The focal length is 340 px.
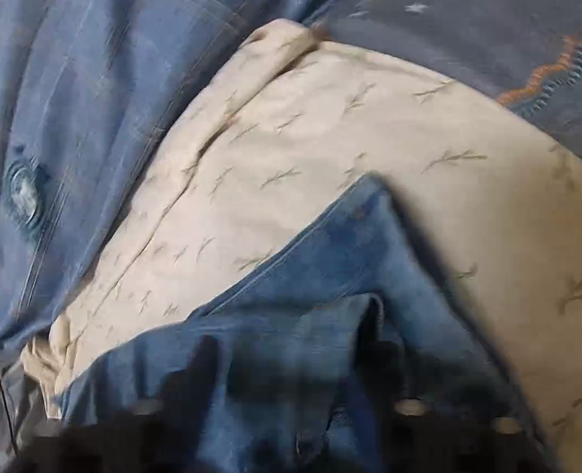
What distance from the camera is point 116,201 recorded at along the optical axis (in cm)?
38.4

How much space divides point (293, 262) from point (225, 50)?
0.275 meters

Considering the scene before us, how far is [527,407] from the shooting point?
0.271 feet

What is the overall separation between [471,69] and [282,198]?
13.3 cm

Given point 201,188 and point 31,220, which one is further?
point 31,220

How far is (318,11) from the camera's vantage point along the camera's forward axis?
323mm

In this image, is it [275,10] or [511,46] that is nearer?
[511,46]

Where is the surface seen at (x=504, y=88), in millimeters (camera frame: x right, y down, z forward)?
(104, -73, 127)

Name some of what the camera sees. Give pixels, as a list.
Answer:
- jeans (296, 306)

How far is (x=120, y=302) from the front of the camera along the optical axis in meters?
0.349

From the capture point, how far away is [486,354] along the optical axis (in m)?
0.099

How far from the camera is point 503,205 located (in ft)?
0.374

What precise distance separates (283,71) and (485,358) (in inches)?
9.74

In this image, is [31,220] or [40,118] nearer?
[40,118]

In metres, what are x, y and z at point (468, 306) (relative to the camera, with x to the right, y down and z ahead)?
(0.067, 0.025, 0.111)

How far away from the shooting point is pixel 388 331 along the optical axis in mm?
124

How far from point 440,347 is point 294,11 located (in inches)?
14.36

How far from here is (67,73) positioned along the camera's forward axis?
343 mm
